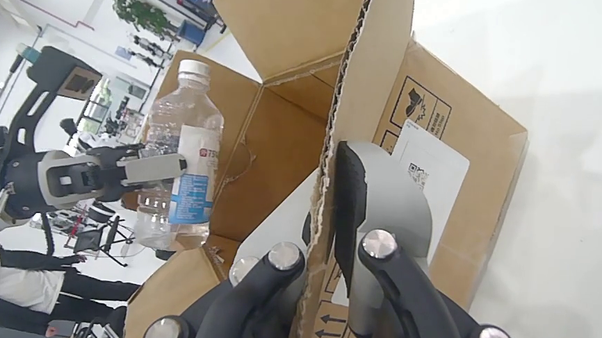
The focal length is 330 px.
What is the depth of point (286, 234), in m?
0.10
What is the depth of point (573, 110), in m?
0.29
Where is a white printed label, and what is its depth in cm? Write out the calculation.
Pixel: (198, 144)
Edges: (188, 223), (201, 128)
Span in pixels = √((201 - 188)² + (223 - 128)²) = 96 px
True span ≈ 9.0 cm
Distance from the camera = focal length · true span / span in pixels = 330 · 9.0 / 96 = 30.9 cm
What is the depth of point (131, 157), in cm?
28.9
